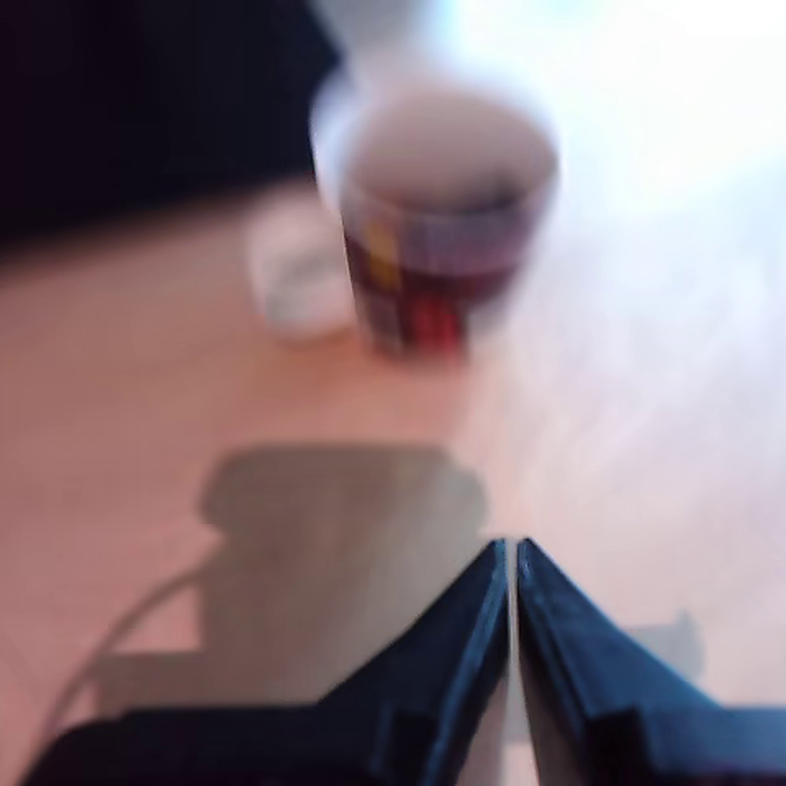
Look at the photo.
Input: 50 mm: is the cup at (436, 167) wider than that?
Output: yep
